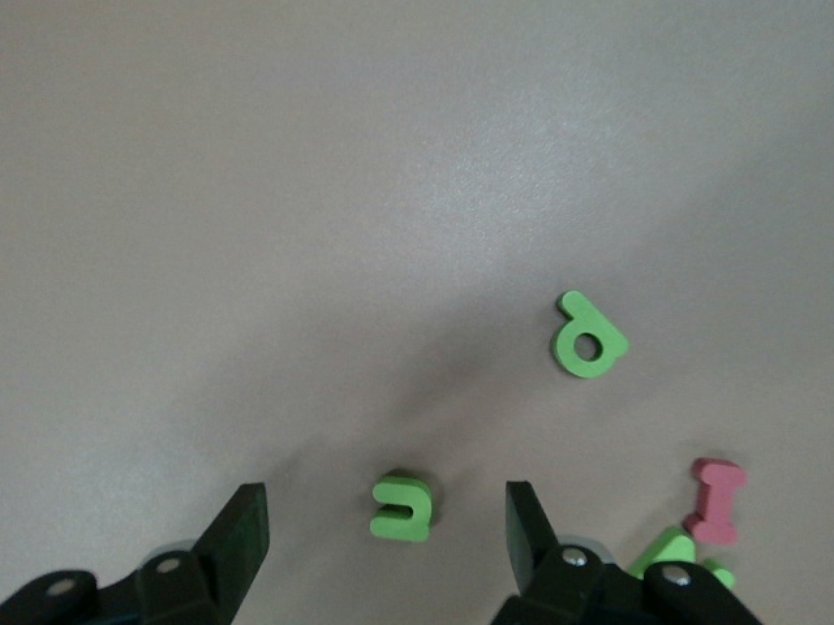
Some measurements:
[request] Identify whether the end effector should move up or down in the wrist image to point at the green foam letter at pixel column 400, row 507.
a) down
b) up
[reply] a
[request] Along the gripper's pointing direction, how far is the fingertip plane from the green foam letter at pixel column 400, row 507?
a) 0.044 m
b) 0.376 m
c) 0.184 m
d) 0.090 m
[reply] a
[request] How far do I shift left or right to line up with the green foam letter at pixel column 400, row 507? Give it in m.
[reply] right: 0.003 m
